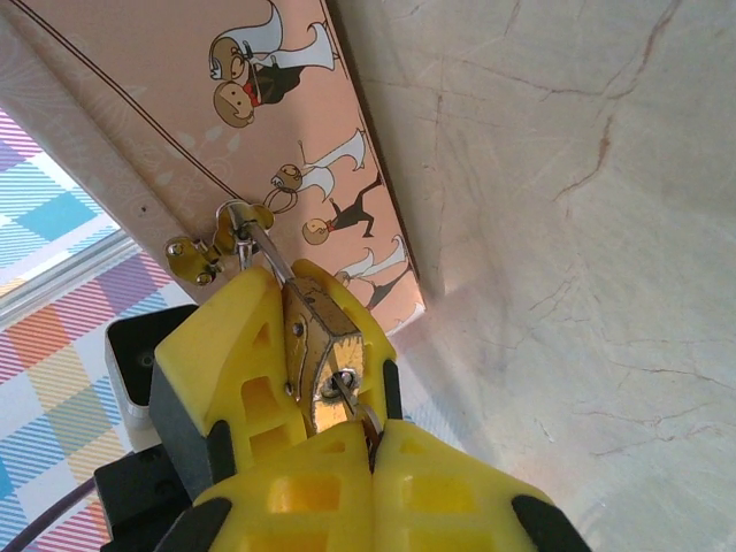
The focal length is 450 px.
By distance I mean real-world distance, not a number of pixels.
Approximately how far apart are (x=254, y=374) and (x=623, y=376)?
0.102 meters

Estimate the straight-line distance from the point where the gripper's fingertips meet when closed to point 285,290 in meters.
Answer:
0.042

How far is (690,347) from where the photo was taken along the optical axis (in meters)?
0.098

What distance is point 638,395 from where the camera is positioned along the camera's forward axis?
12.5cm

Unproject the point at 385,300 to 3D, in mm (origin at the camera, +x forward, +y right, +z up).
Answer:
(235, 12, -12)

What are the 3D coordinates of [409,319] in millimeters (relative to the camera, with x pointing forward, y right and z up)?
(257, 27, -23)

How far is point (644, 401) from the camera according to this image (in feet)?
0.410

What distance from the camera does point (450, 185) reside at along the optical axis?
153 mm

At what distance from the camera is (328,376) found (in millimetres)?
102

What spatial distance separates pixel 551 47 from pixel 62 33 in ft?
0.372

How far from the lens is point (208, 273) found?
0.520ft

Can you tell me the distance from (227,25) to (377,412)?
116 mm

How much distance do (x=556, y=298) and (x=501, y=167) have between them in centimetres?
4.3

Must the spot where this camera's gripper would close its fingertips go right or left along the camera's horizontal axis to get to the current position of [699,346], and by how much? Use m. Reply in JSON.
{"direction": "right", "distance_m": 0.070}

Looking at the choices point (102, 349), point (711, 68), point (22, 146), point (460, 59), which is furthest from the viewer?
point (102, 349)

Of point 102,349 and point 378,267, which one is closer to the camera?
point 378,267

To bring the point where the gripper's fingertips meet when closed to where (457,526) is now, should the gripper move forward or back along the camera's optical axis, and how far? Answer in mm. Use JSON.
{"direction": "back", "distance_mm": 34}

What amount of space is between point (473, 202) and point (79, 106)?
11.6 centimetres

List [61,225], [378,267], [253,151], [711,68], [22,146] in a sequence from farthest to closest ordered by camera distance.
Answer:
[61,225] → [22,146] → [378,267] → [253,151] → [711,68]

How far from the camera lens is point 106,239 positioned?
32.82 inches

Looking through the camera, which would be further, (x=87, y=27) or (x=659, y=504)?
(x=659, y=504)

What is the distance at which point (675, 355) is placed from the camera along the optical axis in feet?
0.339

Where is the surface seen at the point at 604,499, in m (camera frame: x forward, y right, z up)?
(0.192, 0.104, -0.095)

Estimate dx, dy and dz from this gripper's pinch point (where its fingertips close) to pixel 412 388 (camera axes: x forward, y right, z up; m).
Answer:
(0.422, 0.055, -0.091)

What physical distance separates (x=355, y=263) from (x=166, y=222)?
87 mm

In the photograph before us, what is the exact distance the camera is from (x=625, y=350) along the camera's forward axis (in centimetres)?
11.9

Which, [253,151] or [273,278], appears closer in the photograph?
[273,278]
